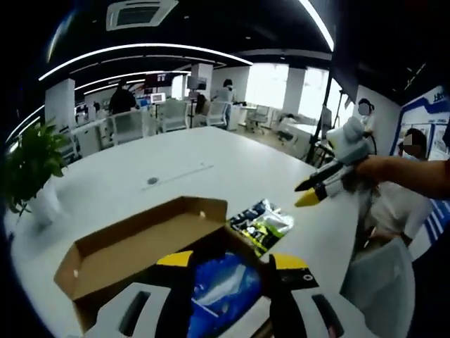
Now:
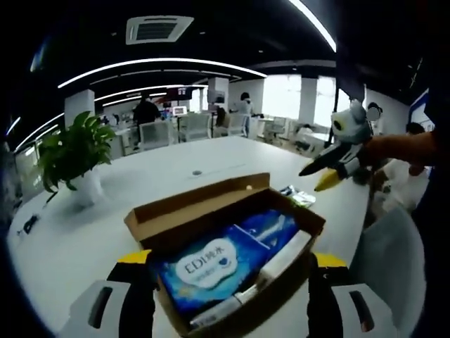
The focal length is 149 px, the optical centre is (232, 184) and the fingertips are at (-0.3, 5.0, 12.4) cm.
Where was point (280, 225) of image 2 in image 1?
[237, 281]
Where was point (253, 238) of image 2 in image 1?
[198, 300]
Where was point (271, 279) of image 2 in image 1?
out of view
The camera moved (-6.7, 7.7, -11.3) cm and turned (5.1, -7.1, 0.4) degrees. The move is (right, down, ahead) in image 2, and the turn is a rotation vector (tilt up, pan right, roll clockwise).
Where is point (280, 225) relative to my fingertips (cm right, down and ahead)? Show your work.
Same point in image 1: (237, 281)
Lens distortion: too large to triangulate
Depth ≈ 28.3 cm
Right of the camera ≈ 9.6 cm
Down from the camera ≈ 8.3 cm
From the fingertips = (right, down, depth) − fingertips = (9.6, 8.3, 28.3) − (-0.3, 5.0, 12.4) = (9.9, 3.3, 15.9) cm
If I closed now, would that point be between the fingertips? no
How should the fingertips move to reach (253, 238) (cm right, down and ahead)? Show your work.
Same point in image 1: (198, 300)
Lens distortion: too large to triangulate
Depth ≈ 25.9 cm
Right of the camera ≈ 3.8 cm
Down from the camera ≈ 9.9 cm
From the fingertips = (right, down, depth) − fingertips = (3.8, 9.9, 25.9) − (-0.3, 5.0, 12.4) = (4.1, 4.9, 13.5) cm
If I closed now, would that point be between the fingertips? no
